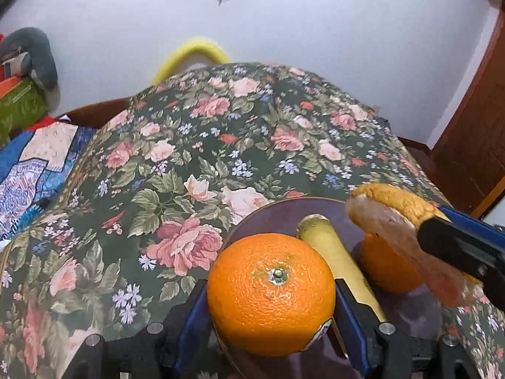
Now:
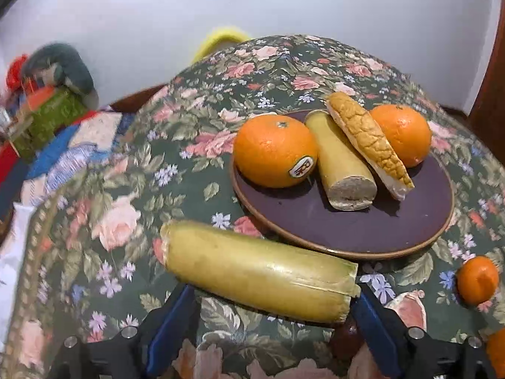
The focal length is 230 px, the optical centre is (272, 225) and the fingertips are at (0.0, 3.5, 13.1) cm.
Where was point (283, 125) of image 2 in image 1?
[285, 273]
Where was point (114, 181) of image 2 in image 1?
[63, 302]
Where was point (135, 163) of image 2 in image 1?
[85, 276]
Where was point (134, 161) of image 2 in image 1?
[83, 271]
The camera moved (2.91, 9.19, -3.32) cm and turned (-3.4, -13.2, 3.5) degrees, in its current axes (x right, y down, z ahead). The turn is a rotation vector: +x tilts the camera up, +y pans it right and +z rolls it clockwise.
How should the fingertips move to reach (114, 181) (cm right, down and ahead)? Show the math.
Match in image 1: (63, 302)
Lens distortion: too large to triangulate
Depth ≈ 16.4 cm
Right of the camera ≈ -14.0 cm
Down from the camera ≈ -3.9 cm
From the fingertips = (right, down, depth) − fingertips = (-14.0, -3.9, 16.4) − (0.0, 3.5, 13.1) = (-14.0, -7.4, 3.3) cm
Would closing now pinch that exact spot? no
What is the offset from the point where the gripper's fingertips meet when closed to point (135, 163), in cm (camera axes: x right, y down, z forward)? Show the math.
Match in image 1: (85, 276)
Lens distortion: too large to triangulate
Depth ≈ 18.0 cm
Right of the camera ≈ -12.8 cm
Down from the camera ≈ -5.7 cm
From the fingertips = (right, down, depth) − fingertips = (-12.8, -5.7, 18.0) − (0.0, 3.5, 13.1) = (-12.8, -9.2, 4.9) cm
Would closing now pinch that exact spot? no
